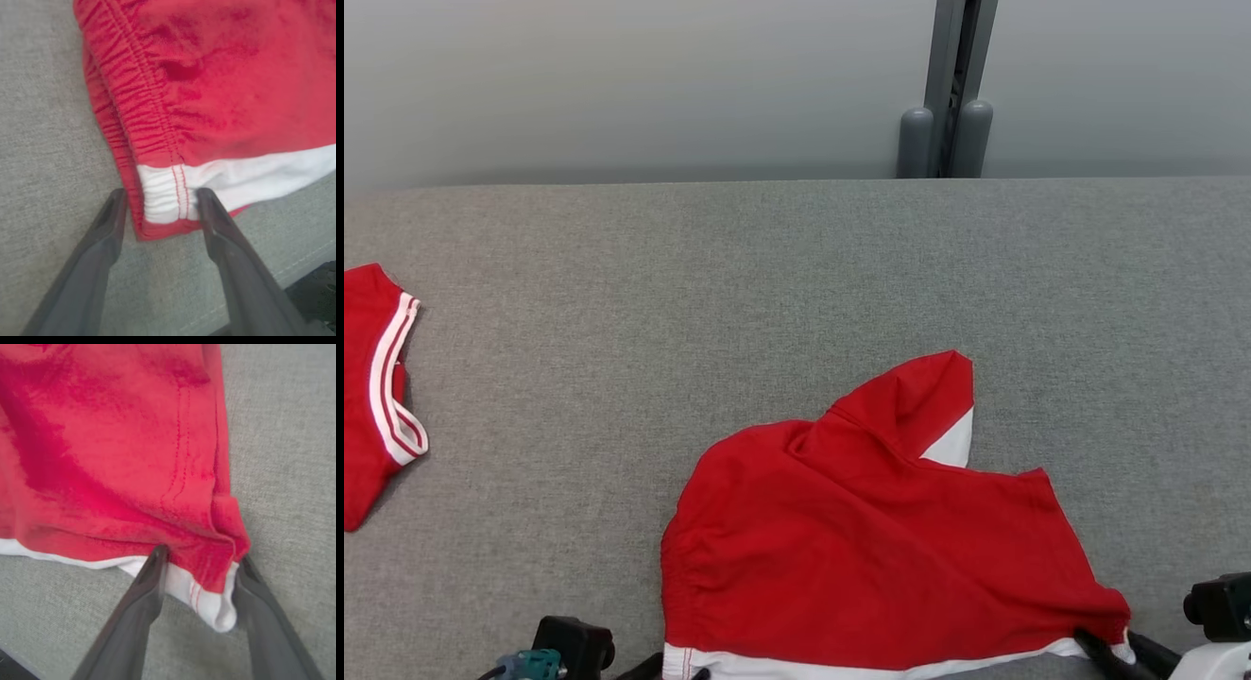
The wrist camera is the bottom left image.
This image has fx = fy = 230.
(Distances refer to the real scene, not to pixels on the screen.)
- point [64, 372]–point [29, 375] distance: 2.8cm
- distance from point [310, 440] to point [327, 357]: 4.2cm
- point [64, 372] depth beyond point [310, 440]: 5.7cm
- point-to-point distance point [317, 356]–point [250, 519]: 8.2cm
